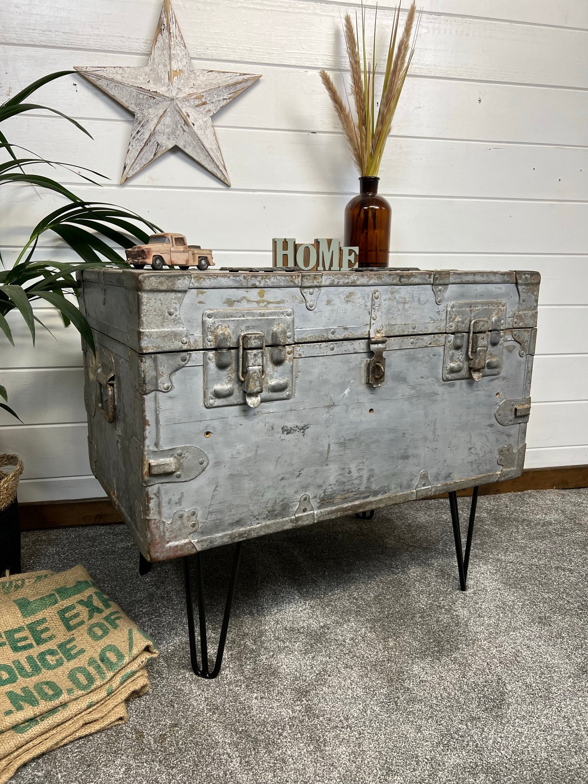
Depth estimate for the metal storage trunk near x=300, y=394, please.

126 cm

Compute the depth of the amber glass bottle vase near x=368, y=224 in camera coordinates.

166 cm

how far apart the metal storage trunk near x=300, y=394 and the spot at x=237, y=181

68 cm

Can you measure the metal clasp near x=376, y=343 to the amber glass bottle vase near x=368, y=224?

46 cm

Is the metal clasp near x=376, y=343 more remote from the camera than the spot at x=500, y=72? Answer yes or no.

no

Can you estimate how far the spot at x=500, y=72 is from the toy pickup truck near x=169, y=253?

104 cm

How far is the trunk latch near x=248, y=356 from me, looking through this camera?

119 cm

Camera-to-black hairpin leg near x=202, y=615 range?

127 cm

